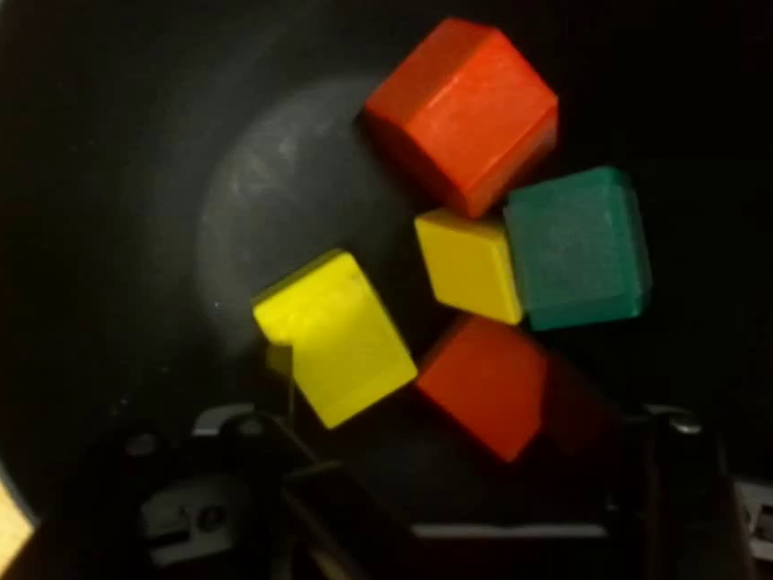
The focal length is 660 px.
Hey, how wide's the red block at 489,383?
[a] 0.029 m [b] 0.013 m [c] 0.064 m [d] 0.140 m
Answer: [a] 0.029 m
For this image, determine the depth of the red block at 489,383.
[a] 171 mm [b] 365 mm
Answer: [a] 171 mm
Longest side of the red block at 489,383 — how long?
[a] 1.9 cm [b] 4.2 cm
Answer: [b] 4.2 cm
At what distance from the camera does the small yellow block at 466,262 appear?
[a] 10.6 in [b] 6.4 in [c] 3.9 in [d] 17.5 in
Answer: [b] 6.4 in
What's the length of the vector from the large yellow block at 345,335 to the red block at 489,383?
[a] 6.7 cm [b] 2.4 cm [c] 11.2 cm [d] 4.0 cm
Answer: [d] 4.0 cm
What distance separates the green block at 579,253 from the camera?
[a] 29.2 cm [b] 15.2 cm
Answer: [b] 15.2 cm
